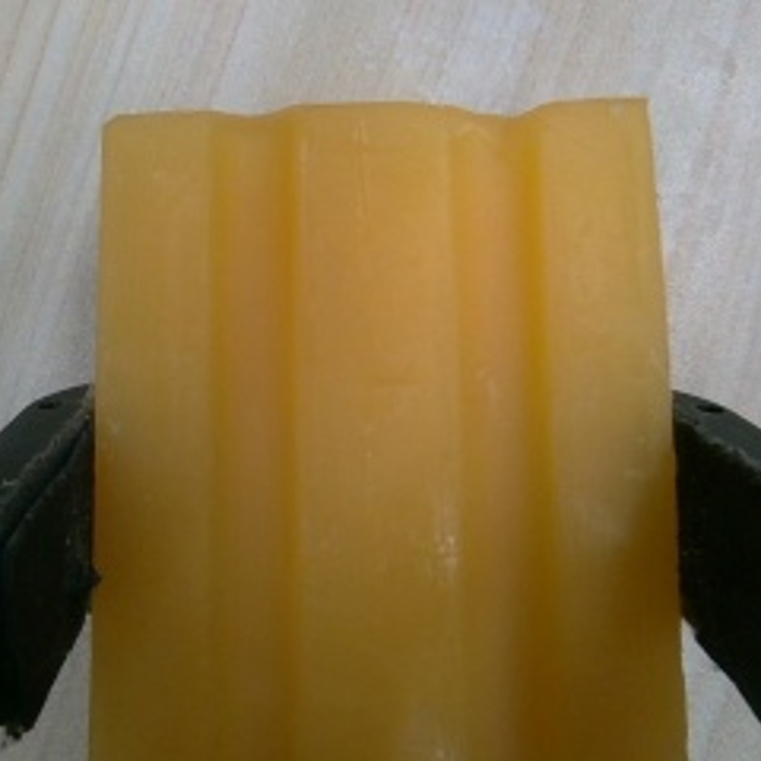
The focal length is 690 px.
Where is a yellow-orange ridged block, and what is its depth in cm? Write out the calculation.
Pixel: (388, 508)
Edge pixels: (99, 431), (667, 431)
Apparent size = 667 - 99 = 568 px
True size: about 6.4 cm
Distance from the camera = focal length * true size / apparent size = 690 * 6.4 / 568 = 7.8 cm
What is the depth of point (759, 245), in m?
0.11
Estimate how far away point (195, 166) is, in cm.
7.9
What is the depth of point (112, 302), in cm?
7.9
